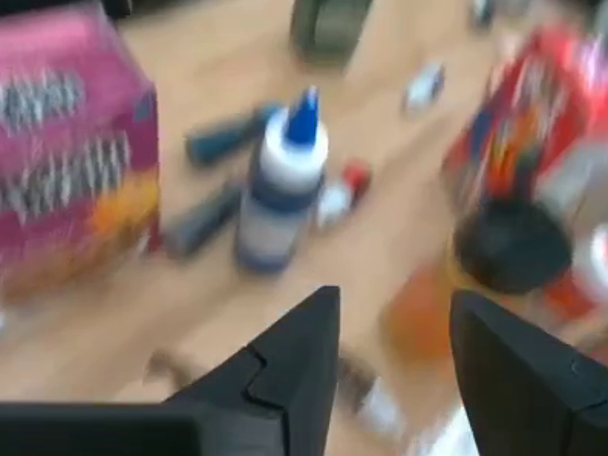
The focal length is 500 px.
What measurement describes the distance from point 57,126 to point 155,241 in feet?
0.35

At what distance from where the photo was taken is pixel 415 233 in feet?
1.04

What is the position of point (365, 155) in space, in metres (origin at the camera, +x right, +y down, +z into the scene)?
(0.044, -0.051, 0.345)

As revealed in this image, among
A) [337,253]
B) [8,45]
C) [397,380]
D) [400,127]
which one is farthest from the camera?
[400,127]

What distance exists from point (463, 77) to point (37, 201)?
0.35 m

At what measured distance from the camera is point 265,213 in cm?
23.0

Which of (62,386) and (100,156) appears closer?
(100,156)

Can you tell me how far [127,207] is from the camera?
0.730ft

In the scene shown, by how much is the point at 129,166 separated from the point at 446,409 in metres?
0.20

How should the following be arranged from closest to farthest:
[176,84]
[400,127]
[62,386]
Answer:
[62,386], [176,84], [400,127]

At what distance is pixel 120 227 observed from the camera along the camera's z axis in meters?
0.23

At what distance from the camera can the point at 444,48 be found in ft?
1.43

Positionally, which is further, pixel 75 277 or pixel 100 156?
pixel 75 277

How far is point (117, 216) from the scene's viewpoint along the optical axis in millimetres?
223

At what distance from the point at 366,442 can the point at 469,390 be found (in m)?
0.17

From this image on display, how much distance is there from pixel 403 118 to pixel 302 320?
0.31 m

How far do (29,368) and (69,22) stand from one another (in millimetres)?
149

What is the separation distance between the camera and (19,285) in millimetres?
225

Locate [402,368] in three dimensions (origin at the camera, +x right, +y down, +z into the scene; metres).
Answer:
(0.054, 0.076, 0.268)

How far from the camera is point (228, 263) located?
280 millimetres

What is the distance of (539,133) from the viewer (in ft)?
0.84

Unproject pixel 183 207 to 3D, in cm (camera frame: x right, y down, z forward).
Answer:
(-6.8, -1.2, 29.3)
